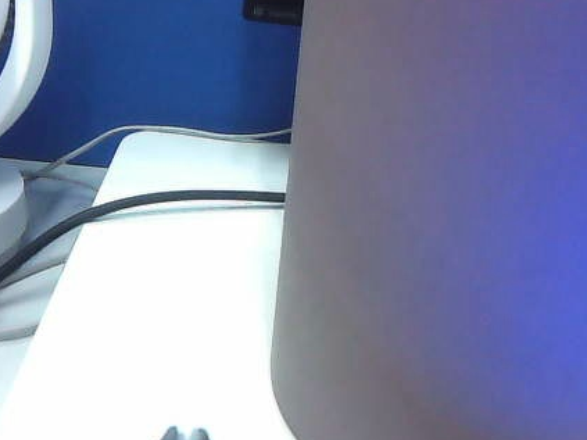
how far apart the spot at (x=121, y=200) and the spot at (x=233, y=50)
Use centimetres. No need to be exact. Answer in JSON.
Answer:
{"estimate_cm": 22}
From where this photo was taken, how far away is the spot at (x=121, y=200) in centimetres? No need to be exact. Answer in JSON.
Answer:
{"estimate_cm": 43}
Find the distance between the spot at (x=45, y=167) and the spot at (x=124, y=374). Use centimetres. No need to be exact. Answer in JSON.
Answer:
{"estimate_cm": 36}
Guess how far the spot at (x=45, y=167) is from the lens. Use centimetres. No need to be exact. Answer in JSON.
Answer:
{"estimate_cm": 58}
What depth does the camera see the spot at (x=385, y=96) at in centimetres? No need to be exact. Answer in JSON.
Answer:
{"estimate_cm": 19}
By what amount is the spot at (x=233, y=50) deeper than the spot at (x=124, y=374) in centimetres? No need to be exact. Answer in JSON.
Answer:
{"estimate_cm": 30}
